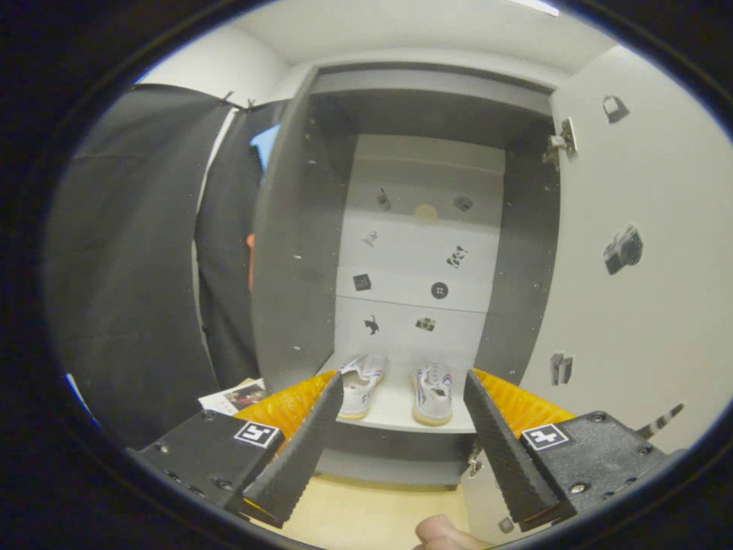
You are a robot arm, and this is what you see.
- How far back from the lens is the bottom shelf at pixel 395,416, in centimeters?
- 34.3 cm.
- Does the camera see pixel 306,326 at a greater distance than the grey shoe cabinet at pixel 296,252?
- Yes.
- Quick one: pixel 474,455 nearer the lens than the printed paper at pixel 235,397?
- Yes.
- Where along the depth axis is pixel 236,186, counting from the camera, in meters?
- 0.802 m.
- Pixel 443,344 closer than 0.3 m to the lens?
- No.
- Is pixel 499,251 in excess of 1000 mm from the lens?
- No.
